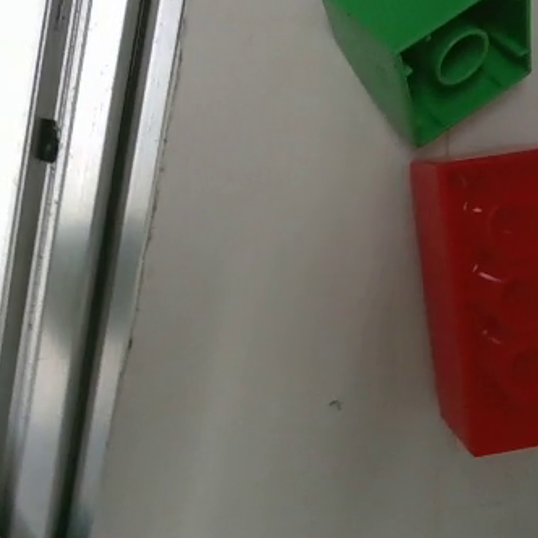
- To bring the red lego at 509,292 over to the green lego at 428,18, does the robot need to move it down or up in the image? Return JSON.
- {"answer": "up"}
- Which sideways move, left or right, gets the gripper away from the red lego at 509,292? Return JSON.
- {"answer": "left"}
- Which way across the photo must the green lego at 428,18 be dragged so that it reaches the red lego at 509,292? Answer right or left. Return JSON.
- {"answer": "right"}
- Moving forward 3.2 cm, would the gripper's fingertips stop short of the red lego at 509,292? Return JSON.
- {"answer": true}
